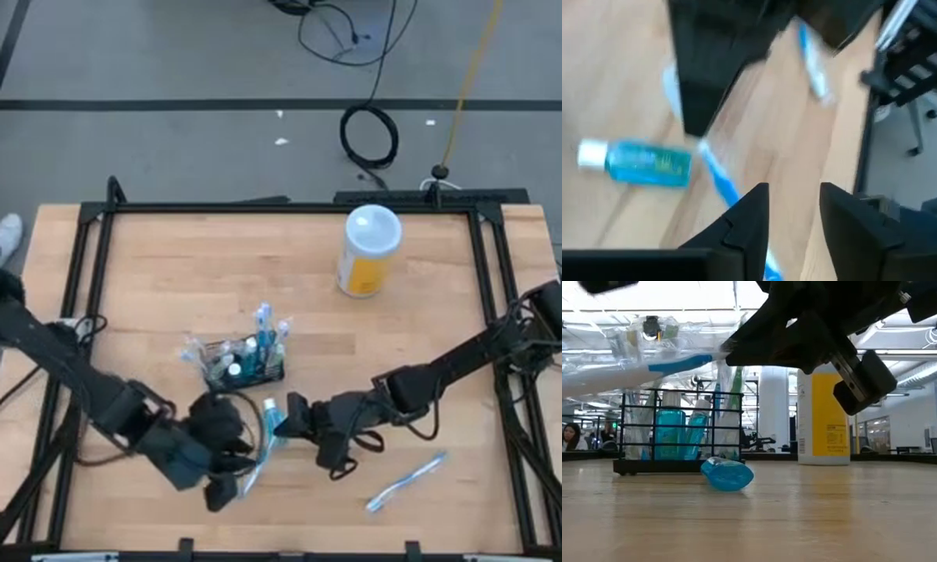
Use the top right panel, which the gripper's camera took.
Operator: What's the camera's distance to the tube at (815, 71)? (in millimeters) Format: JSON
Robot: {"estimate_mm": 365}
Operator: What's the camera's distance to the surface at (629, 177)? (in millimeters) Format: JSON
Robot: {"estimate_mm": 235}
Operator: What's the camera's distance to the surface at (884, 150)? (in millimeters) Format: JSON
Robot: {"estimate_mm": 1517}
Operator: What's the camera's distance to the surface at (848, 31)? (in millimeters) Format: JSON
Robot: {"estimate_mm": 161}
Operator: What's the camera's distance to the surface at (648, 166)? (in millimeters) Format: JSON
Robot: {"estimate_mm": 239}
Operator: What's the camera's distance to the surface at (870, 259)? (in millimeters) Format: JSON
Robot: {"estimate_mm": 61}
